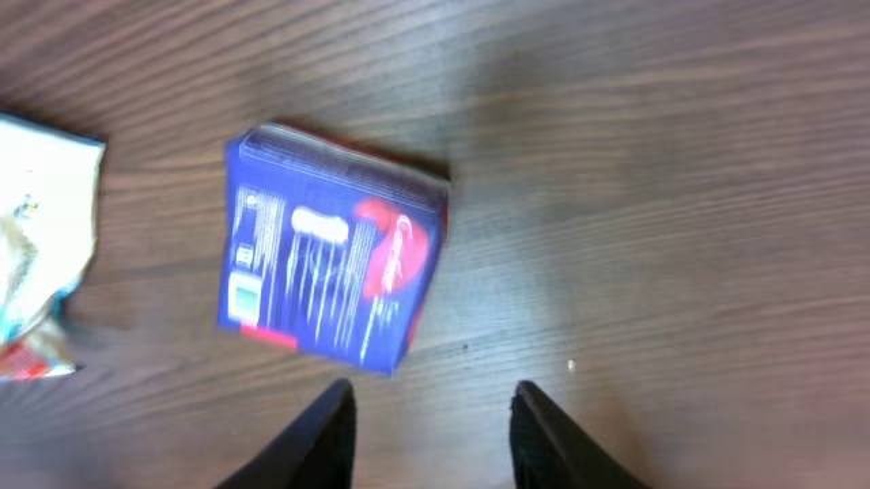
[request] Would moving the gripper 20 cm in its pointing direction leave it still before the packet @ <336, 215>?
[reply] no
[request] Would you need to slide right to line up with the packet @ <336, 215>?
[reply] no
